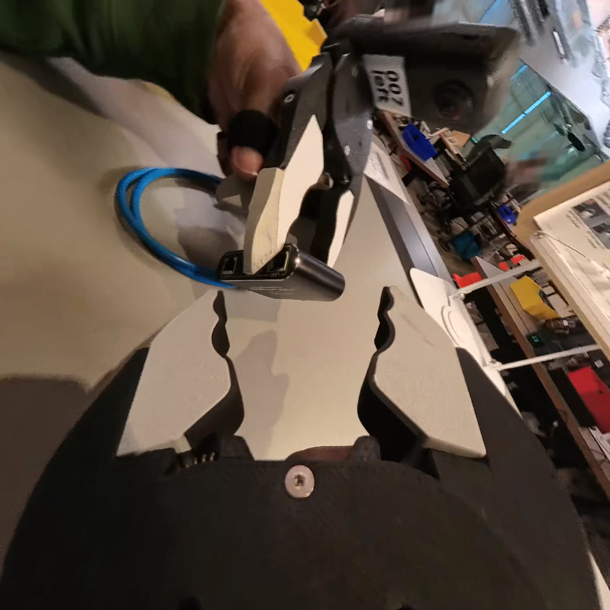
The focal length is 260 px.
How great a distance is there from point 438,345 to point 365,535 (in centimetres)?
6.3

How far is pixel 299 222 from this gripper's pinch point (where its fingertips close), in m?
0.10

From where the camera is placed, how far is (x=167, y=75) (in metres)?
0.19

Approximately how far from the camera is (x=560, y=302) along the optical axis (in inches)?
85.37

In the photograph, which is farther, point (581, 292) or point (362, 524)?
point (581, 292)

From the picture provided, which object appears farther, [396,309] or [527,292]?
[527,292]

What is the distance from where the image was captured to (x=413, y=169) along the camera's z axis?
7.595ft

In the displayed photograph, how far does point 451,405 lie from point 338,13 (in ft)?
8.31

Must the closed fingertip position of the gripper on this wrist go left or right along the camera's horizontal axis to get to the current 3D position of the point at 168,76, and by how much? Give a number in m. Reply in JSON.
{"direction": "left", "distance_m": 0.101}

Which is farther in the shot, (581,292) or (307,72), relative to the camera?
(581,292)

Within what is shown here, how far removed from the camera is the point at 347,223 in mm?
210

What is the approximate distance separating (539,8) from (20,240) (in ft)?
26.61

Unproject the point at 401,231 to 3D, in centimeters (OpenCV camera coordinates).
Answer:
(19.7, -14.9, 52.0)

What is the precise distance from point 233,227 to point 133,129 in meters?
0.13

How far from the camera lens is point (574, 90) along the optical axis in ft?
15.67

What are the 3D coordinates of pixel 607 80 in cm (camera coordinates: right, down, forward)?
(522.2, -387.5, 441.2)

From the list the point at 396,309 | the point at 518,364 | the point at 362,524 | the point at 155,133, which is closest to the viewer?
the point at 362,524

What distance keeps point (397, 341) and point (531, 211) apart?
0.51 m

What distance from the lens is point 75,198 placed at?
0.18 metres

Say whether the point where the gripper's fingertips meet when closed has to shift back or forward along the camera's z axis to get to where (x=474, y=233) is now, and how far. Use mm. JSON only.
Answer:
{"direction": "forward", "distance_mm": 3708}

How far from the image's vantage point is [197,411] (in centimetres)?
6.7

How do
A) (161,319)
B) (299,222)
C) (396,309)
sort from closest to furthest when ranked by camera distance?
(396,309) < (161,319) < (299,222)

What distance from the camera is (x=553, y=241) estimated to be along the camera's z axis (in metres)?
0.39

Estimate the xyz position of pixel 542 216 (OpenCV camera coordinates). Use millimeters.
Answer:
(377, -140, 406)

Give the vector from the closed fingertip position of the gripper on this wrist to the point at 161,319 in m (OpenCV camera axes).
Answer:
(-0.097, 0.018, 0.032)

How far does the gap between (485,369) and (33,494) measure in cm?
51.4

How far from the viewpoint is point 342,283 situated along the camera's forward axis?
16.9 centimetres
